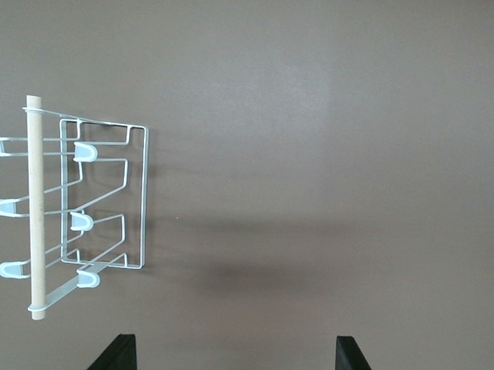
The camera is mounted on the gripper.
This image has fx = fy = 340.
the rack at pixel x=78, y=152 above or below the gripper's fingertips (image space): above
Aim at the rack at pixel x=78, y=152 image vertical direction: up
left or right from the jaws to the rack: left
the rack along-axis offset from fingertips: 9 inches
